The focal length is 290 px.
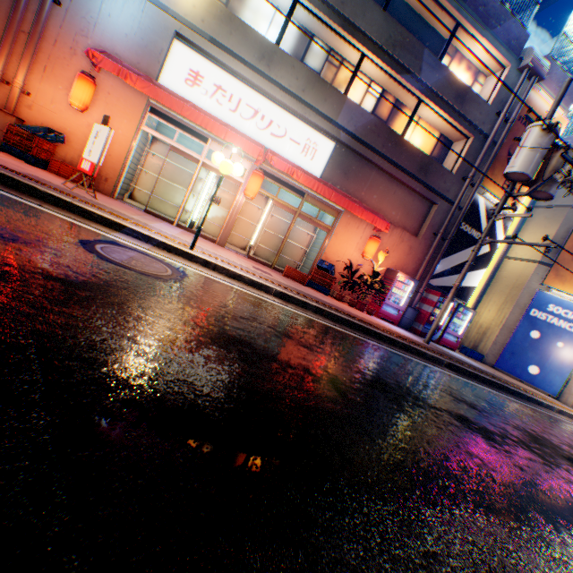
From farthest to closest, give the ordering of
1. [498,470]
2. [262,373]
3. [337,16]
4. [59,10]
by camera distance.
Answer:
[337,16]
[59,10]
[498,470]
[262,373]

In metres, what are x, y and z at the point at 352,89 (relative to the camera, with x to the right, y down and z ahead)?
(2.58, -7.70, 11.23)

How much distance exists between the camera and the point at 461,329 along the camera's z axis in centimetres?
1296

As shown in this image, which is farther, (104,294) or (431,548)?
(104,294)

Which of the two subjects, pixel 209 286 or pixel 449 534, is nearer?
pixel 449 534

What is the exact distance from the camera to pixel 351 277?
10672 mm

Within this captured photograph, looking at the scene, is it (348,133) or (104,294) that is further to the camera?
(348,133)

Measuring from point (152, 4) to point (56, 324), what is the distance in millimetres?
10957

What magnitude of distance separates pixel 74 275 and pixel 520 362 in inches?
707

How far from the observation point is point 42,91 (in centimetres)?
818

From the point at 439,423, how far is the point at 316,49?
41.6 ft

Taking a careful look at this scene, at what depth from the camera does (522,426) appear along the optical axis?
5.33 meters

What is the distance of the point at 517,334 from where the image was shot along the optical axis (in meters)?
14.1

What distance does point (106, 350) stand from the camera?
1.81m

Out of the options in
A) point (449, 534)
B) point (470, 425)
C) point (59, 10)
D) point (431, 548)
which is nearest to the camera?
point (431, 548)

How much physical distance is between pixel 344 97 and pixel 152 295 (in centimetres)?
1049

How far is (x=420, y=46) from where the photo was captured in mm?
10477

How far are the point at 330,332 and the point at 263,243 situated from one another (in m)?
7.76

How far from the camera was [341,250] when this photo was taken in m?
11.6

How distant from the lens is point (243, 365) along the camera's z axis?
2484mm

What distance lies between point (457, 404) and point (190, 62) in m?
11.6

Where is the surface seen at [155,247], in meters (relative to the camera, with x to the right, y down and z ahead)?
(-2.57, -0.76, 5.62)

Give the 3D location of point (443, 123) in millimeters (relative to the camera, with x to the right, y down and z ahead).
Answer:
(6483, -6741, 11820)
